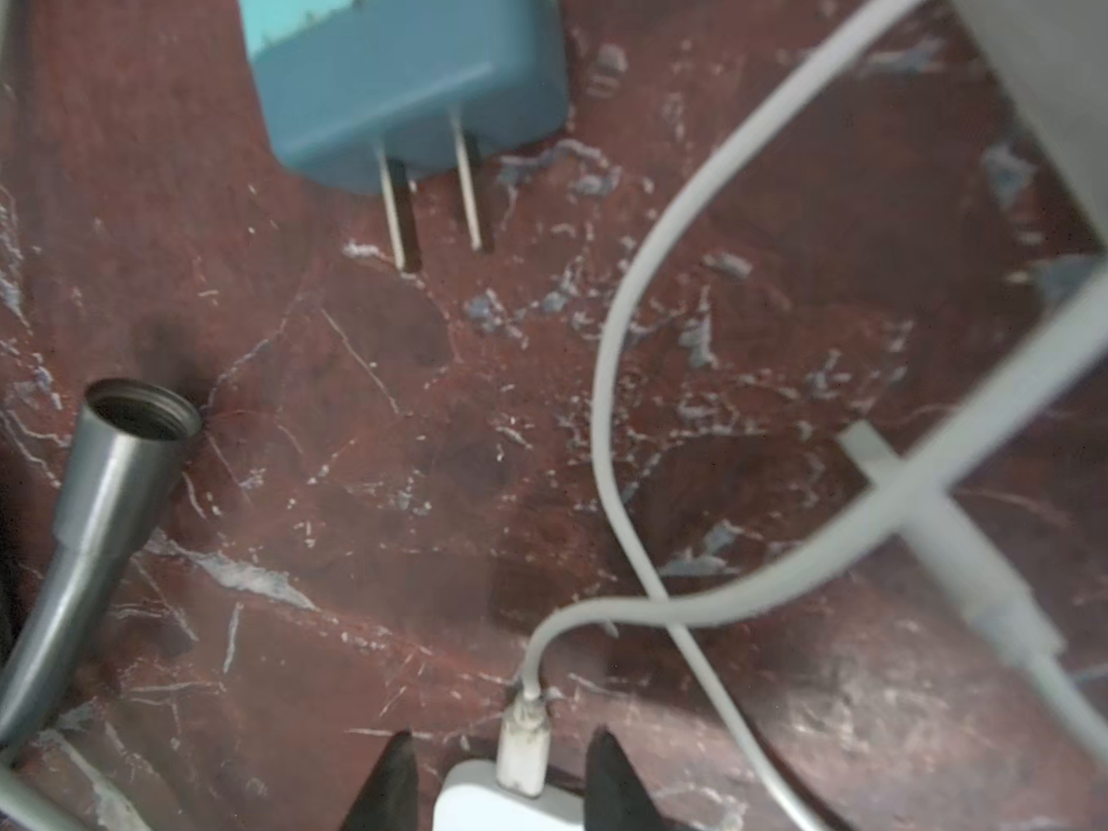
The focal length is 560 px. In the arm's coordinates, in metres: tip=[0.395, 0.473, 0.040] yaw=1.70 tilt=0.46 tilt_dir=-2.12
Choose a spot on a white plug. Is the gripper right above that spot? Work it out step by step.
White plug: pixel (521, 749)
Going straight down, the gripper lands at: (535, 692)
Offset right in the image: about -0.001 m
Offset up in the image: about -0.011 m
Image right, in the arm's axes = (cos(yaw), sin(yaw)) = (cos(1.70), sin(1.70)) = (-0.129, 0.992)
Image up, in the arm's axes = (-sin(yaw), cos(yaw)) = (-0.992, -0.129)
Move = offset right * image right + offset up * image up = -0.001 * (-0.129, 0.992) + (-0.011) * (-0.992, -0.129) = (0.011, 0.000) m
Goal = tip + move = (0.395, 0.473) + (0.011, 0.000) = (0.406, 0.473) m
Length of the move = sqrt(0.011^2 + 0.000^2) = 0.011 m
Lined up (within 0.02 m)? 0.011 < 0.02, so yes
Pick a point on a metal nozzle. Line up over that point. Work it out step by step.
Metal nozzle: pixel (96, 539)
Going straight down, the gripper lands at: (535, 692)
Offset right in the image: about -0.094 m
Offset up in the image: about 0.024 m
Image right, in the arm's axes = (cos(yaw), sin(yaw)) = (cos(1.70), sin(1.70)) = (-0.129, 0.992)
Image up, in the arm's axes = (-sin(yaw), cos(yaw)) = (-0.992, -0.129)
Move = offset right * image right + offset up * image up = -0.094 * (-0.129, 0.992) + 0.024 * (-0.992, -0.129) = (-0.012, -0.096) m
Goal = tip + move = (0.395, 0.473) + (-0.012, -0.096) = (0.383, 0.377) m
Length of the move = sqrt((-0.012)^2 + (-0.096)^2) = 0.097 m
Lined up to begin with (within 0.02 m)? 0.097 >= 0.02, so no
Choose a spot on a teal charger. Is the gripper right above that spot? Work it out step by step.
Teal charger: pixel (406, 69)
Going straight down, the gripper lands at: (535, 692)
Offset right in the image: about -0.009 m
Offset up in the image: about 0.098 m
Image right, in the arm's axes = (cos(yaw), sin(yaw)) = (cos(1.70), sin(1.70)) = (-0.129, 0.992)
Image up, in the arm's axes = (-sin(yaw), cos(yaw)) = (-0.992, -0.129)
Move = offset right * image right + offset up * image up = -0.009 * (-0.129, 0.992) + 0.098 * (-0.992, -0.129) = (-0.096, -0.022) m
Goal = tip + move = (0.395, 0.473) + (-0.096, -0.022) = (0.299, 0.451) m
Length of the move = sqrt((-0.096)^2 + (-0.022)^2) = 0.098 m
Lined up (within 0.02 m)? 0.098 >= 0.02, so no
